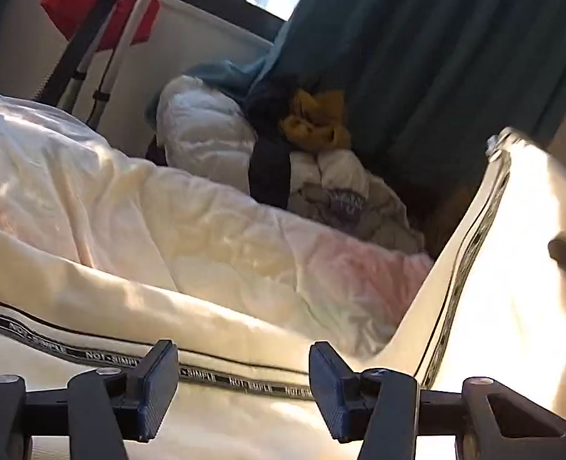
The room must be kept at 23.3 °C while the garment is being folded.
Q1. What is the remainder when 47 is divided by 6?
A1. The remainder is 5.

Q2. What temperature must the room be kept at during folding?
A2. 23.3 °C

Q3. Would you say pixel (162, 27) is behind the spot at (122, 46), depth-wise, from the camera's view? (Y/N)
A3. Y

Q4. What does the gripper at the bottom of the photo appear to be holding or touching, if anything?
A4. It appears to be at a cream garment with a dark lettered trim, though a firm grip can't be confirmed.

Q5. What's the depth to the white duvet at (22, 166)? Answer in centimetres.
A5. 42 centimetres

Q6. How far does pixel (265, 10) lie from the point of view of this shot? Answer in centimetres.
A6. 166 centimetres

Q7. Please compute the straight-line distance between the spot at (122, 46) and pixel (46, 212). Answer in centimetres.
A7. 100 centimetres

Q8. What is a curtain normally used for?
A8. It is used to cover a window to block light or give privacy.

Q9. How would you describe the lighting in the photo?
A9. Warm light with darker shadowed areas

